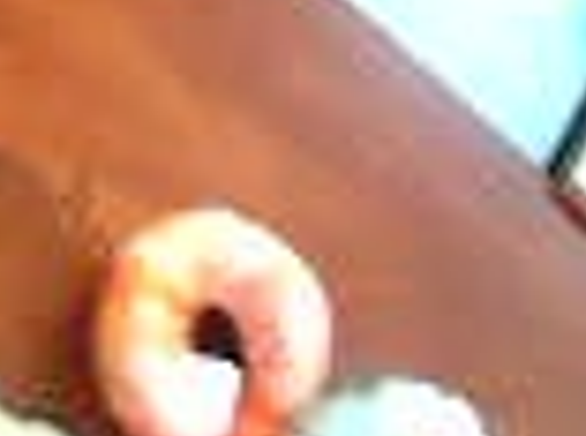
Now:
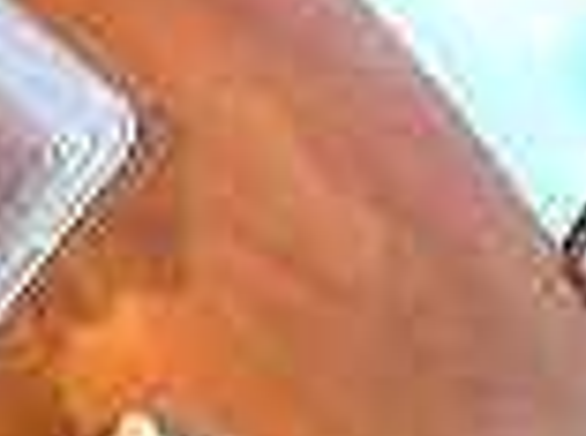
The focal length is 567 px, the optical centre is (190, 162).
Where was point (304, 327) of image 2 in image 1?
hidden
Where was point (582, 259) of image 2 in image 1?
[575, 184]
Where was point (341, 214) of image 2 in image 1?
[226, 137]
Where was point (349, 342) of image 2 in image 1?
hidden
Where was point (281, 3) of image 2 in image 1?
out of view
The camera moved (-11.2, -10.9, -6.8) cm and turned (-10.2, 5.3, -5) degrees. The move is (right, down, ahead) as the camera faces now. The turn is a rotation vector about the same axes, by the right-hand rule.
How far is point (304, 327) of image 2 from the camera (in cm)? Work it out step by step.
Match in image 1: hidden, so can't triangulate
Estimated depth ≈ 37.9 cm
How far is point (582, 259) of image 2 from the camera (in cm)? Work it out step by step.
Match in image 1: (575, 184)
Lens distortion: too large to triangulate
Estimated depth ≈ 41.4 cm
